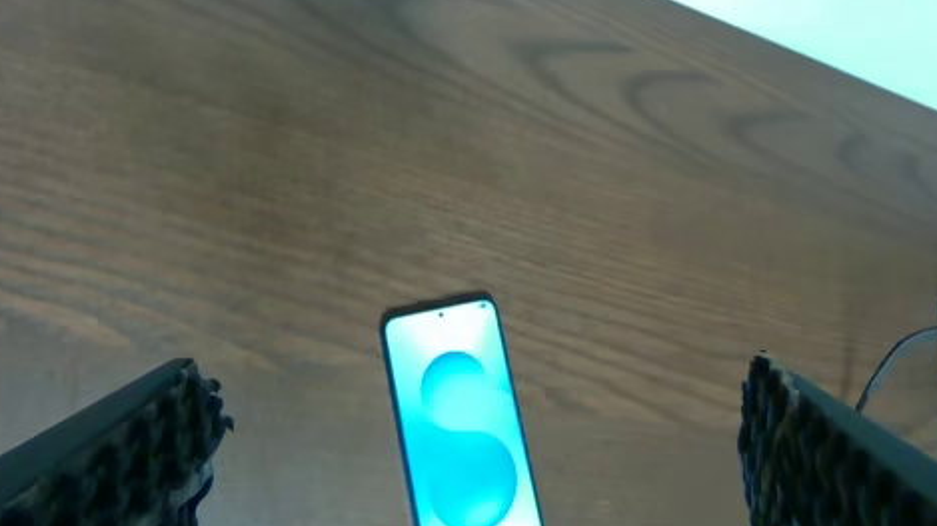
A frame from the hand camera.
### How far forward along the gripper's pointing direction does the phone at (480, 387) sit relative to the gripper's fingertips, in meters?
0.225 m forward.

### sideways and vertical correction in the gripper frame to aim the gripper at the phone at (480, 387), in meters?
0.003 m left and 0.216 m down.

